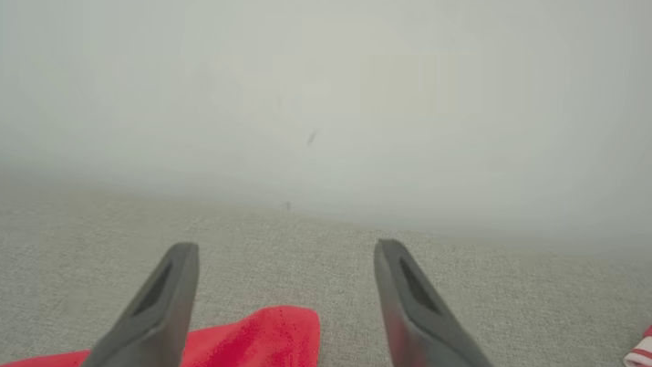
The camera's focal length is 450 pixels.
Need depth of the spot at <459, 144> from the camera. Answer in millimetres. Maybe 436 mm.
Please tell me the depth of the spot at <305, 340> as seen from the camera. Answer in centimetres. Somewhere near 21.0 cm.
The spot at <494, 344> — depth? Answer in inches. It's about 9.8 in away.
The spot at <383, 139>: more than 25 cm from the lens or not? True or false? true
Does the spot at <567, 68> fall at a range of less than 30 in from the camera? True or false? true
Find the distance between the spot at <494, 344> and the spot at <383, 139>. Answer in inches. Straight line: 9.6 in.
